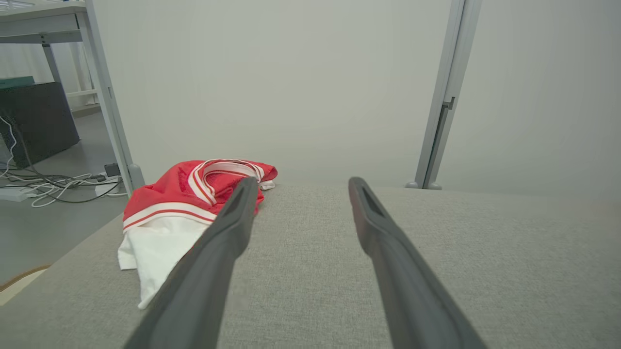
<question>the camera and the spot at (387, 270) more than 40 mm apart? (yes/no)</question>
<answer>yes</answer>
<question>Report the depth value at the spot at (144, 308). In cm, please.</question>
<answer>21.8</answer>
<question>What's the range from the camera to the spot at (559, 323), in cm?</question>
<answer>20.1</answer>
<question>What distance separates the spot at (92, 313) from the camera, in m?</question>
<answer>0.217</answer>
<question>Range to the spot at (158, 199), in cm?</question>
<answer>28.5</answer>
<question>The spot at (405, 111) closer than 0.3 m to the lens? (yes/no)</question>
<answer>no</answer>
